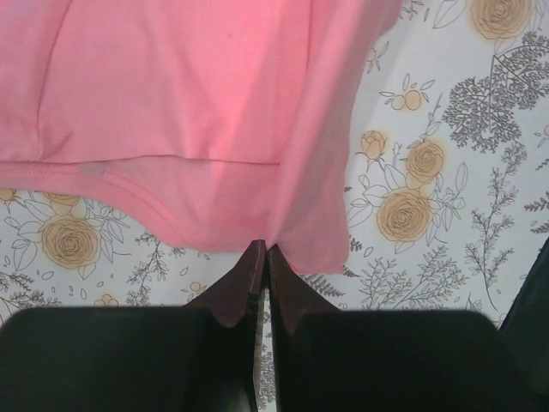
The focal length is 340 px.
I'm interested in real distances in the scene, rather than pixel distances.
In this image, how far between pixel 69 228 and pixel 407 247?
243 millimetres

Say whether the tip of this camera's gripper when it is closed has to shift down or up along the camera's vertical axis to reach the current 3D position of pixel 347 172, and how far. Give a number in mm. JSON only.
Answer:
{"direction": "up", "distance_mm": 43}

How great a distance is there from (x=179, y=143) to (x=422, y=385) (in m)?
0.210

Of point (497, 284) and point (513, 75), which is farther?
point (497, 284)

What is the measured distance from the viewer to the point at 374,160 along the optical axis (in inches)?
9.11

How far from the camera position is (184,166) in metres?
0.225

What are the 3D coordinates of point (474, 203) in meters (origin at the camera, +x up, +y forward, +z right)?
(0.004, 0.243, 0.151)

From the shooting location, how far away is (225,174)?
0.225 metres

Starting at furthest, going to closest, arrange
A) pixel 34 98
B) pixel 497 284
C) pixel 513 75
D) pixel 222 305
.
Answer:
pixel 497 284 → pixel 513 75 → pixel 34 98 → pixel 222 305

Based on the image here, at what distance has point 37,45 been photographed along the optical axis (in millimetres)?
197

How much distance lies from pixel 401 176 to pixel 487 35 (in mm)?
104

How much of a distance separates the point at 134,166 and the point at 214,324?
20.6 cm

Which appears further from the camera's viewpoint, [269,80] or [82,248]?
[82,248]

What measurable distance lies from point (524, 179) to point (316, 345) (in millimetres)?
278

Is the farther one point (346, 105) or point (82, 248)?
point (82, 248)

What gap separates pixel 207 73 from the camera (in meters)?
0.210

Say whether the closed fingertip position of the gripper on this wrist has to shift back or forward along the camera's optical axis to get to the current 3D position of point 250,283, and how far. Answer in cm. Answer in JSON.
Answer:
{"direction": "back", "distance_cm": 5.4}

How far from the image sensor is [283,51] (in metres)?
0.210

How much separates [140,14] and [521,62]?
247mm

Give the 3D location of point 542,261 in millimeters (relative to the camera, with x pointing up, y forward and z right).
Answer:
(-40, 256, 212)

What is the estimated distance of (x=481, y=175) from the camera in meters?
0.238

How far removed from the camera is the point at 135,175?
0.224 m

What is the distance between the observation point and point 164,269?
242 millimetres

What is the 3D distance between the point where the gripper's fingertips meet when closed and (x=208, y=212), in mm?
89

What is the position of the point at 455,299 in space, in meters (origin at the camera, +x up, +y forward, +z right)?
(-0.071, 0.260, 0.147)

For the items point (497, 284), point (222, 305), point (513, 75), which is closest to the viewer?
point (222, 305)

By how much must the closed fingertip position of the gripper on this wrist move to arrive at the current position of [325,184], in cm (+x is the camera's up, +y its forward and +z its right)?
(3.4, 6.5, 3.8)
